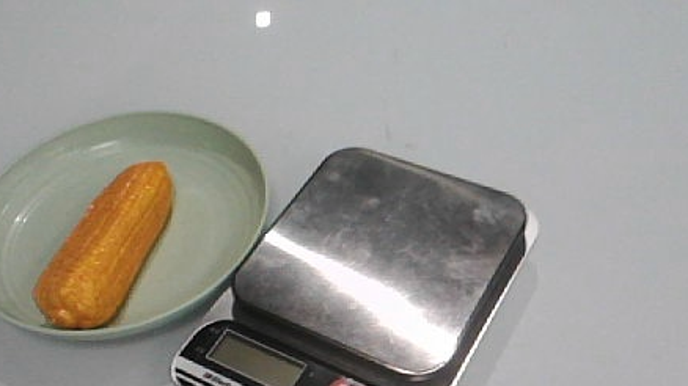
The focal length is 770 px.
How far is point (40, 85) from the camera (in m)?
0.647
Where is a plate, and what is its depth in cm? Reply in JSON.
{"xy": [24, 217], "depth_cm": 53.3}
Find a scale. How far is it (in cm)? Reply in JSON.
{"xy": [338, 339], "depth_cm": 40.8}
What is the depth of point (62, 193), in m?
0.544
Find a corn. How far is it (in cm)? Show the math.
Position in the image: (84, 284)
Edge pixels: (77, 223), (141, 266)
Size in pixels = sqrt((141 - 77)**2 + (266 - 223)**2) = 77 px
Real size ~ 4.6 cm
Distance = focal length * real size / size in pixels = 770 * 4.6 / 77 = 46.0 cm
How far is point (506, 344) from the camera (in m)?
0.442
